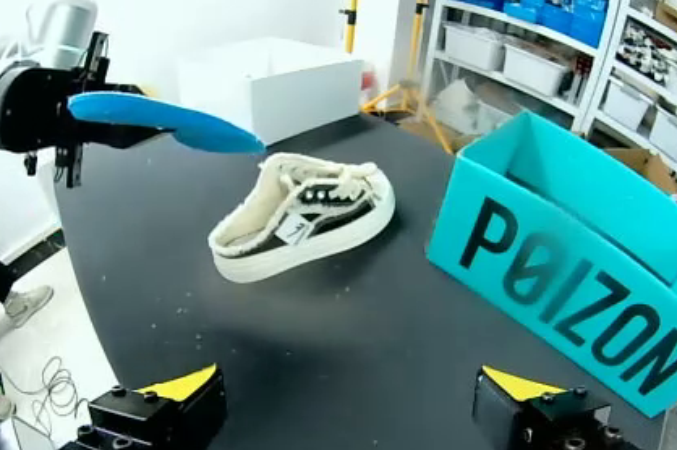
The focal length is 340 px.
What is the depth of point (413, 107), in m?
2.362
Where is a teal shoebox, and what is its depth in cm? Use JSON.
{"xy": [566, 238], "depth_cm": 28.7}
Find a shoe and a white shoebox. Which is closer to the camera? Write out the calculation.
Shoe: at (310, 209), depth ≈ 38.8 cm
White shoebox: at (277, 88), depth ≈ 56.1 cm
Compare the depths: 38.8 < 56.1
Closer: shoe
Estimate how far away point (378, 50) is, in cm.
209.7
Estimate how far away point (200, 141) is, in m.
0.241
